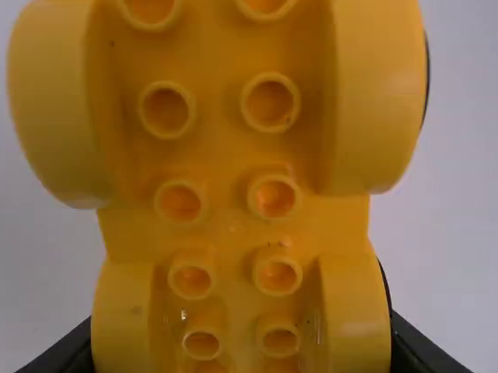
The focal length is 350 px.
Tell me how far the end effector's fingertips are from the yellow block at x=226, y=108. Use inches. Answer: 2.3 inches
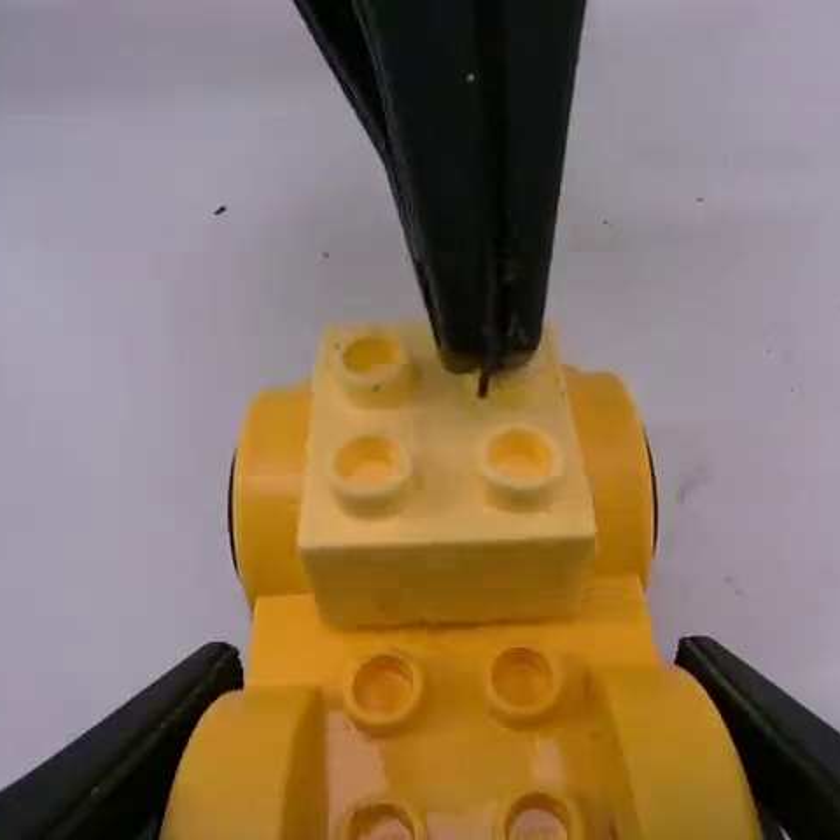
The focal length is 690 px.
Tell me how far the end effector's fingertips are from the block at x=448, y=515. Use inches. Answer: 1.2 inches
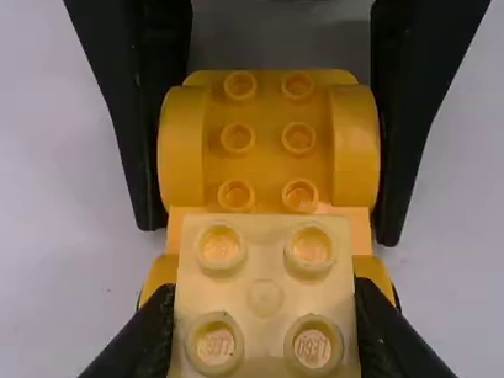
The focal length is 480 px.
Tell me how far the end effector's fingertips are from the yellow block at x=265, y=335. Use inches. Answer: 0.5 inches
